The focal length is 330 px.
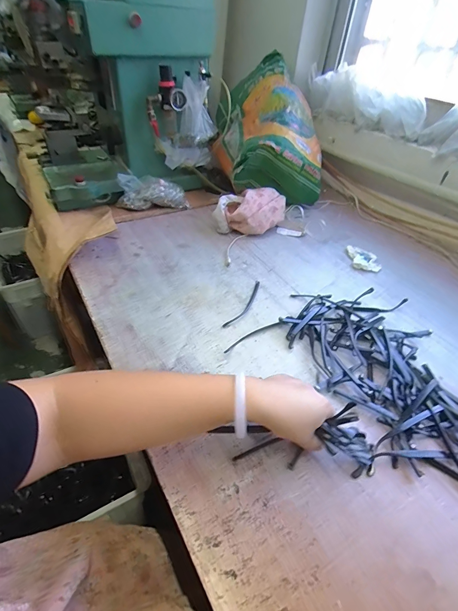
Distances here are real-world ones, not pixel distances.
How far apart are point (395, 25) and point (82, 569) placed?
1.393 metres

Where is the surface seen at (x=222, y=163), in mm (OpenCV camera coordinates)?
(-19, -423, 970)

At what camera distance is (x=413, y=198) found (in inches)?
33.03

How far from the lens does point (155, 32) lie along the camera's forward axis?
2.575 feet

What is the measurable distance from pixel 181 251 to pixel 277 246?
0.221 meters

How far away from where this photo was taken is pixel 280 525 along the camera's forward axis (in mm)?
337

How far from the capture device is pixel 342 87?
914mm

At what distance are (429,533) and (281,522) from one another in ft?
0.506

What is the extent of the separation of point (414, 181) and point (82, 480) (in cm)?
117.4

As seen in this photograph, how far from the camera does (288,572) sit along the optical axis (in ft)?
1.014

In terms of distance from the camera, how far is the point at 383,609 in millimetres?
293

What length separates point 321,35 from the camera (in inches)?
37.88

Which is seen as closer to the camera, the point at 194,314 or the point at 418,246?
the point at 194,314

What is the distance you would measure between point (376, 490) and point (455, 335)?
354 millimetres

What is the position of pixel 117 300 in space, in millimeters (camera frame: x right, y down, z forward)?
(-199, -8, 581)

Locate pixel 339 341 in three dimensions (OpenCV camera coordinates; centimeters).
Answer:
(17.8, 5.9, 52.7)

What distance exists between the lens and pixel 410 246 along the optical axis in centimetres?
79.6

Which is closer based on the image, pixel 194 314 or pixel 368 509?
pixel 368 509

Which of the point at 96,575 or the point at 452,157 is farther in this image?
the point at 452,157

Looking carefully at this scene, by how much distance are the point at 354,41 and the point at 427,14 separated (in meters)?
0.217

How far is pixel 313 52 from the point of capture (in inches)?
38.49

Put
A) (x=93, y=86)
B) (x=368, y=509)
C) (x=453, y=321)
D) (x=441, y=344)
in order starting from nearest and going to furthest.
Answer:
(x=368, y=509)
(x=441, y=344)
(x=453, y=321)
(x=93, y=86)

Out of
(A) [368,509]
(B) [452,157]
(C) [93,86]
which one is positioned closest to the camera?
(A) [368,509]
